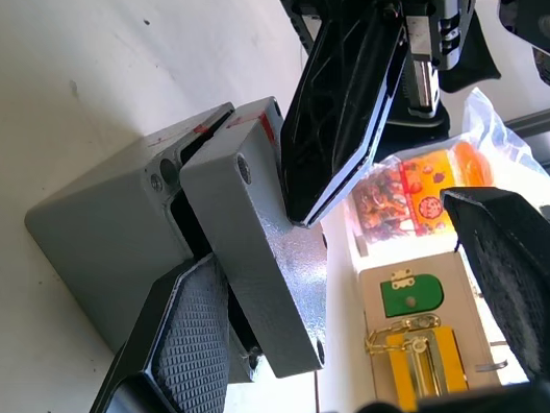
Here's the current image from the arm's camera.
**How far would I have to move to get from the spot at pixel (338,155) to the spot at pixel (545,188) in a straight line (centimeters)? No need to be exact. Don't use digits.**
Forty-six centimetres.

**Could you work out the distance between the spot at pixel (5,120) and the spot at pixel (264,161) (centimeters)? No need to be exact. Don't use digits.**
Six centimetres.

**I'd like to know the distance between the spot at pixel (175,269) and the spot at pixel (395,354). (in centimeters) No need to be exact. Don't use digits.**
Thirty-four centimetres.

